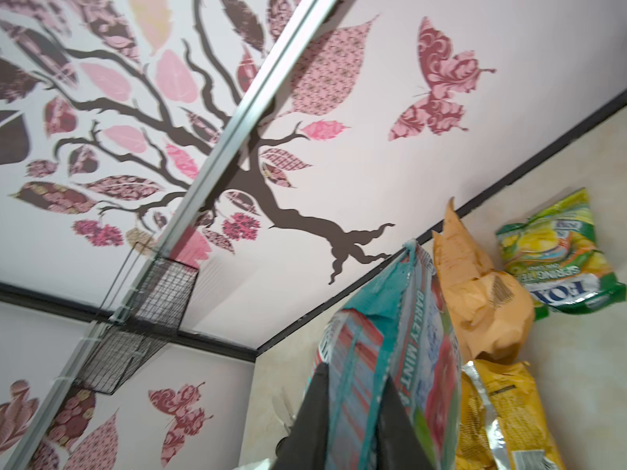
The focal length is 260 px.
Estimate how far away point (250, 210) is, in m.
0.561
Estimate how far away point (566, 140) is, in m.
0.462
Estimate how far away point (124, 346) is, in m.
0.703
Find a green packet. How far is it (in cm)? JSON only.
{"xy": [551, 254], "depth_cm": 34.7}
